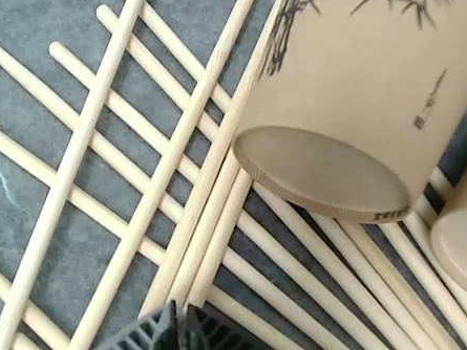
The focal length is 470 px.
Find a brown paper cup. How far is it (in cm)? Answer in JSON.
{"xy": [368, 79], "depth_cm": 10.5}
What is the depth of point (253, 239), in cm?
15.8
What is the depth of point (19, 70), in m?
0.162
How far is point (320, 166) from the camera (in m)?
0.123
